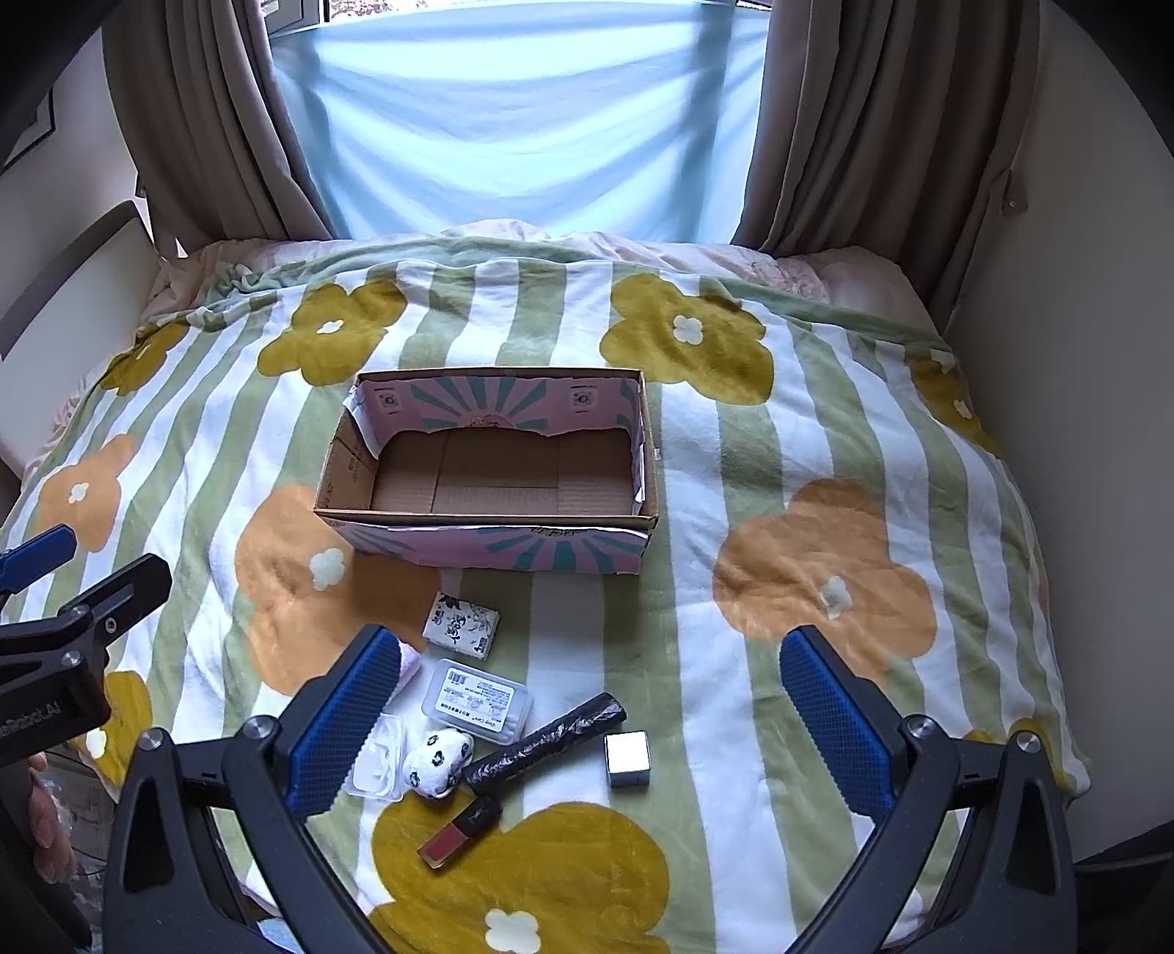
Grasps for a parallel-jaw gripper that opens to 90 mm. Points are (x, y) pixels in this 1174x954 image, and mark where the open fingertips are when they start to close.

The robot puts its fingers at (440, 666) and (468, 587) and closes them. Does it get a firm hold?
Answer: No

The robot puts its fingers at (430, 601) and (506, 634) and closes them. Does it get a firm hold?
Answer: Yes

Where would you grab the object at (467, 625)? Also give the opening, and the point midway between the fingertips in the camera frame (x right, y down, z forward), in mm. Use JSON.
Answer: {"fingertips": [[421, 622], [503, 638]], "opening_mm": 83, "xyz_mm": [-119, 122, 403]}

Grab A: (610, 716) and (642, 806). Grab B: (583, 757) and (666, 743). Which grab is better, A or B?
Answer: B

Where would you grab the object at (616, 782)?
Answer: [[594, 764], [658, 755]]

